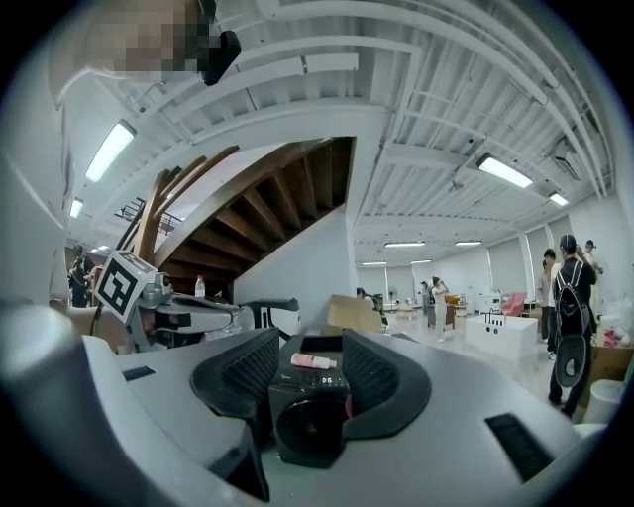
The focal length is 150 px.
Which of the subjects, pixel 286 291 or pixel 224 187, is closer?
pixel 224 187

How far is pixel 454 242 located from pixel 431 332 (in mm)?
2880

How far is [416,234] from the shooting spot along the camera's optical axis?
3.621 metres

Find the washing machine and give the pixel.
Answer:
(312, 416)

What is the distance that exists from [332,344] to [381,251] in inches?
153.60

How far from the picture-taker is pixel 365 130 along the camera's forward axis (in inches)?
35.83

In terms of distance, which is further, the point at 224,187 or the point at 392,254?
the point at 392,254

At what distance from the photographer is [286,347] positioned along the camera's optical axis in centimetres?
89.2

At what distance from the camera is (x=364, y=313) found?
4.805 ft

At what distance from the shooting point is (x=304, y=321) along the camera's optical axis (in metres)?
1.979

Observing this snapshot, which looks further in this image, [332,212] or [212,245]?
[332,212]

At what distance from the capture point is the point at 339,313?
1.467 m

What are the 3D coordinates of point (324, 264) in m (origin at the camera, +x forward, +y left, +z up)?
(2.137, -0.130, -0.162)

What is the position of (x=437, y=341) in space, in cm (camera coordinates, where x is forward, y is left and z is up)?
(274.8, -298.4, -214.3)

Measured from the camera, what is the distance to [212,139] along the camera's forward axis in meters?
0.861

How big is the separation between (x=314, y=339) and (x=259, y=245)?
1256 mm

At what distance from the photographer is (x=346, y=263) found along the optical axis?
215.2 cm

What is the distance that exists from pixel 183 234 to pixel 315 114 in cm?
130.1
